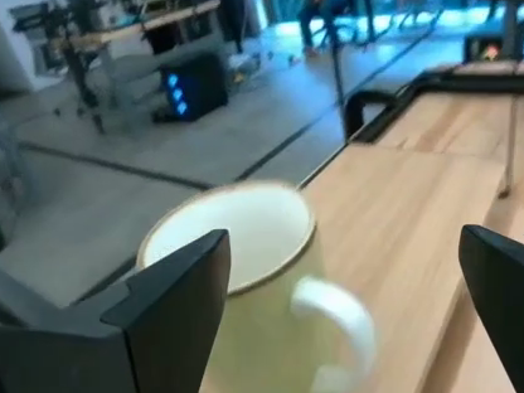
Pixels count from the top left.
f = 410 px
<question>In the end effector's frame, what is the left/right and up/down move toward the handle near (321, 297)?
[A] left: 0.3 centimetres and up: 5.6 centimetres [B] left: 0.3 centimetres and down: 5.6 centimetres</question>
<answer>[B]</answer>
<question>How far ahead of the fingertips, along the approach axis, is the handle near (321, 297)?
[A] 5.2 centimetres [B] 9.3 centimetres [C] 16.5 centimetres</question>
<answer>[A]</answer>
